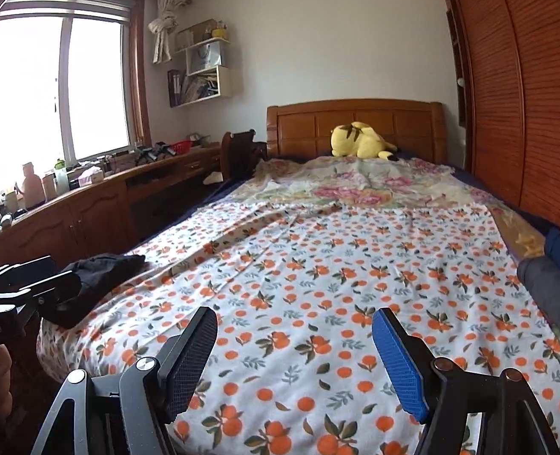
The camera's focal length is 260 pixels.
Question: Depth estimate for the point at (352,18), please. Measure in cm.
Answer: 167.6

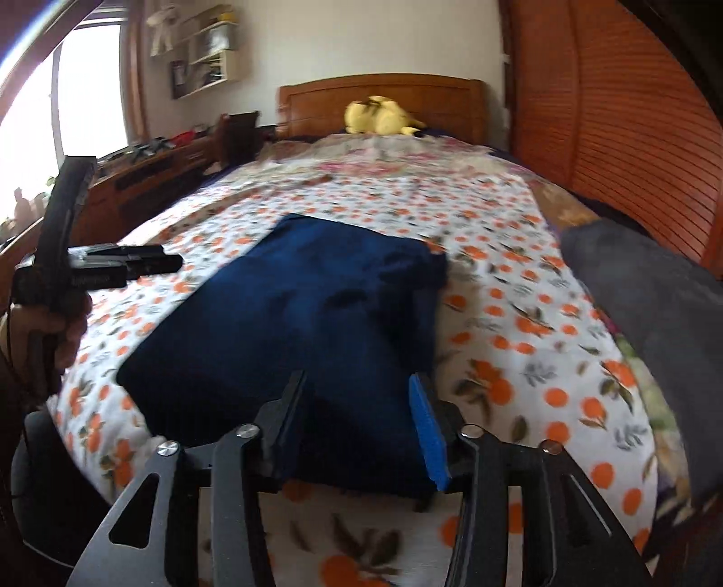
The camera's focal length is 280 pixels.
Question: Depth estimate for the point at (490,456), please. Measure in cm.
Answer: 6.6

